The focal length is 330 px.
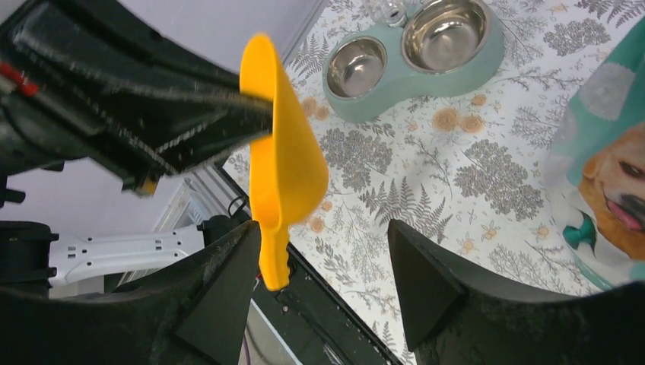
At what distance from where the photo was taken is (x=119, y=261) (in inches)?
17.91

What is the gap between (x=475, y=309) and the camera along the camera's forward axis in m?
0.062

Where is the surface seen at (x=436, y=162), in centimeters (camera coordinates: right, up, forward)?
(17.4, 3.8, 51.8)

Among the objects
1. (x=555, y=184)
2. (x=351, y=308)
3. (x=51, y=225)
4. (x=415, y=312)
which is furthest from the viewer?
(x=51, y=225)

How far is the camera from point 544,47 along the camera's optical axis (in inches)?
18.54

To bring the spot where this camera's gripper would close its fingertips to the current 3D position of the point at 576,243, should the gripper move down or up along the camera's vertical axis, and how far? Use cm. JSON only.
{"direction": "down", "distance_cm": 3.2}

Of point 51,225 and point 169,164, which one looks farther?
point 51,225

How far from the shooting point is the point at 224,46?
0.708 meters

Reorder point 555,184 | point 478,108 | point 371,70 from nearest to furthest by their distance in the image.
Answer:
point 555,184, point 478,108, point 371,70

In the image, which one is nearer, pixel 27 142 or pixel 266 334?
pixel 27 142

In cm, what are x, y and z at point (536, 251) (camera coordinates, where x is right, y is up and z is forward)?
(27.6, -8.5, 42.7)

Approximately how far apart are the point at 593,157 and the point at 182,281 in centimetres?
25.1

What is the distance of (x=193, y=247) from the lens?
0.509m

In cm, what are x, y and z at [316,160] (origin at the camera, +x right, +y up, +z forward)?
(-0.5, 1.5, 18.4)

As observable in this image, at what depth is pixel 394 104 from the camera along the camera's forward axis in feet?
1.888

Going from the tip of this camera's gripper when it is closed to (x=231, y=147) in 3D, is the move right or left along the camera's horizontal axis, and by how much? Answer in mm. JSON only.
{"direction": "left", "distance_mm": 56}

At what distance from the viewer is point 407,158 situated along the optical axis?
54.4 cm

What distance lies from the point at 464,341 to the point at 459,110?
0.507 m

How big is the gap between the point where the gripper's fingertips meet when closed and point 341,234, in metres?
0.434

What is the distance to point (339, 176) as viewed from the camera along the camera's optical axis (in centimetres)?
60.4

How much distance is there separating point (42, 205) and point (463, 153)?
2.597 feet

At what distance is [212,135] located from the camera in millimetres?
194

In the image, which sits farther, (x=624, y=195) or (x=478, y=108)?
(x=478, y=108)

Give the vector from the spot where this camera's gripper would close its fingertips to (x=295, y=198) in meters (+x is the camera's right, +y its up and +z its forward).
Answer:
(-0.016, 0.011, 0.030)

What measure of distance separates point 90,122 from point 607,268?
0.367m

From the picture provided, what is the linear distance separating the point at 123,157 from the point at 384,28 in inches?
19.50

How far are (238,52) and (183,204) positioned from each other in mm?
389
